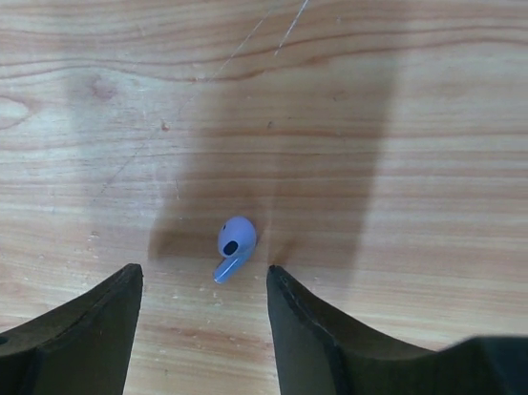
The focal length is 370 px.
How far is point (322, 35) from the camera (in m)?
0.107
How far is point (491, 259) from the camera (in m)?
0.133
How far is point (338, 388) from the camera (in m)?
0.064
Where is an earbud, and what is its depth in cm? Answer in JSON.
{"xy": [238, 233], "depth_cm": 13.4}
